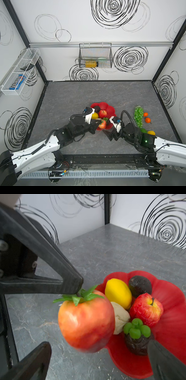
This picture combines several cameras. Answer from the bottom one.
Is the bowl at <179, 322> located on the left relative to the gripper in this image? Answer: no
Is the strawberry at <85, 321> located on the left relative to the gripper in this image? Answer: yes
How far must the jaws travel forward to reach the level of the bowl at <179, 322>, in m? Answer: 0.120 meters
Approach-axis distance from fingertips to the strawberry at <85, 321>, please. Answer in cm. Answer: 0.5 centimeters
